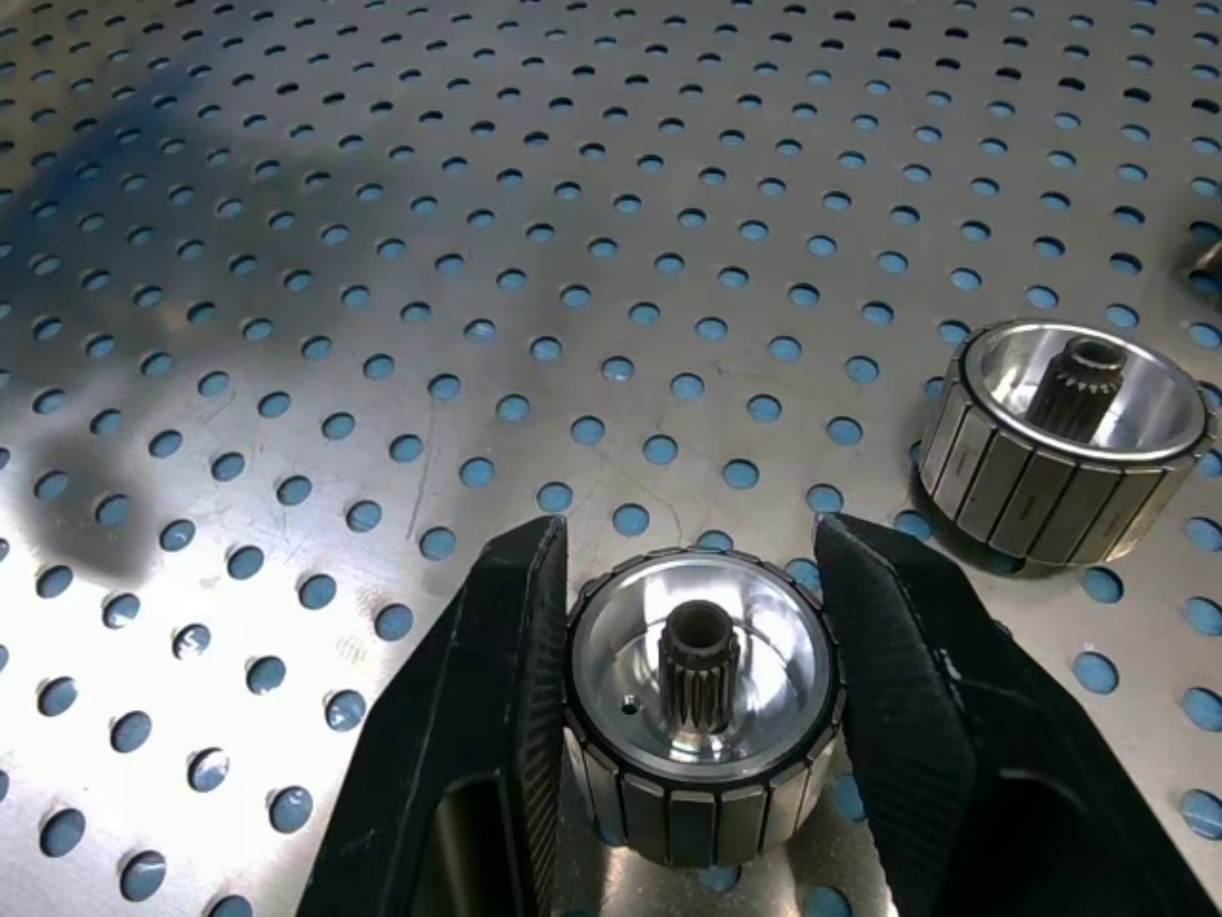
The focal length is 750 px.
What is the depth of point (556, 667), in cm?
9.0
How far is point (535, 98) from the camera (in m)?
0.21
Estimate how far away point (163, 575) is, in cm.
13.9
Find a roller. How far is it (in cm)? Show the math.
Position in the image: (701, 719)
Opposite edges: (703, 551), (703, 866)
Size in the image = 866 - 551 = 315 px
Actual size ~ 3.9 cm
Distance = focal length * actual size / size in the image = 750 * 3.9 / 315 = 9.3 cm
